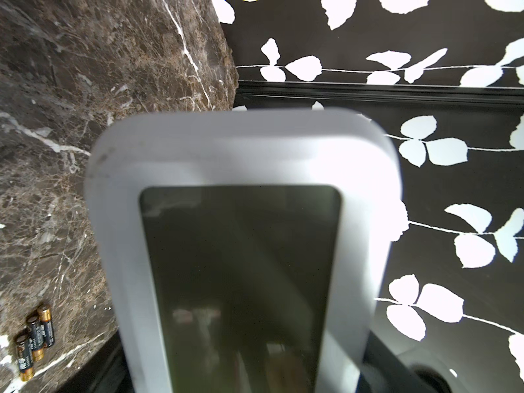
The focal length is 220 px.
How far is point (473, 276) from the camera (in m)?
0.51
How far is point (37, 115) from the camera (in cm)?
19.7
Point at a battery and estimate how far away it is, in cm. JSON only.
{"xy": [45, 308], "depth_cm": 22.2}
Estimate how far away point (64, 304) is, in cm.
24.7
